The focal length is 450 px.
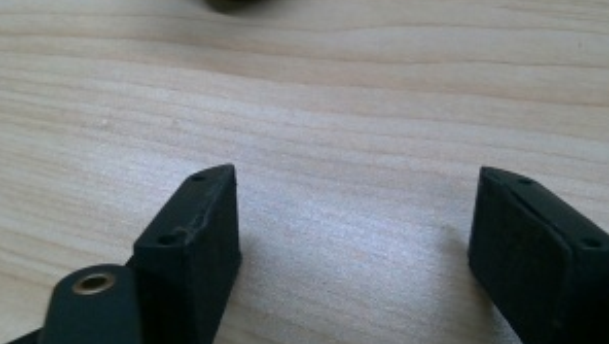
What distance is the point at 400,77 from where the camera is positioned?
0.136m

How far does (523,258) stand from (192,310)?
5.5 cm

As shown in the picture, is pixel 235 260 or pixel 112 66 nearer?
pixel 235 260

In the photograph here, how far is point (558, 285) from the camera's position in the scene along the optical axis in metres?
0.065

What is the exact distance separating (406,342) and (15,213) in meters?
0.101

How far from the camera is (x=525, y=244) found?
0.073 metres

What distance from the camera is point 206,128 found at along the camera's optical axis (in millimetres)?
128

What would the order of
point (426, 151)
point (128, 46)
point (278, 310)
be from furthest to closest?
point (128, 46) > point (426, 151) > point (278, 310)

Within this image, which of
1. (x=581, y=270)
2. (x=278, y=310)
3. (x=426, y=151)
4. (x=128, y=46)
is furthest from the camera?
(x=128, y=46)

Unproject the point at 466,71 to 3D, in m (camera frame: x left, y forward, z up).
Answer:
(-0.050, 0.137, 0.031)

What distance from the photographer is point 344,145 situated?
0.406ft

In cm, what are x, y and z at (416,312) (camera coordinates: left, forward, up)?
(-2.5, 10.0, -3.2)

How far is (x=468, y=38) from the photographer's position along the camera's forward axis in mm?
144

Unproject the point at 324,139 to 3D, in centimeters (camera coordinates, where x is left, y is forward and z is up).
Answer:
(-0.6, 12.5, 0.9)

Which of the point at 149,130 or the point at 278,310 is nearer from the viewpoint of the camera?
the point at 278,310

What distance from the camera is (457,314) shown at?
0.099 meters

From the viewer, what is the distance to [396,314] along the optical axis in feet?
0.327

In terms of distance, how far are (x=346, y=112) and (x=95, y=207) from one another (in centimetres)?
7.2

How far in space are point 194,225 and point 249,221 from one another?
0.042m

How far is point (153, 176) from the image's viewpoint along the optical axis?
12.0 centimetres

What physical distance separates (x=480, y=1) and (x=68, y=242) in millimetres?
147

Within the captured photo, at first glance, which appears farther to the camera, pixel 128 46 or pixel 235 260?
pixel 128 46

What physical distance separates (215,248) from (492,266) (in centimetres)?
5.2
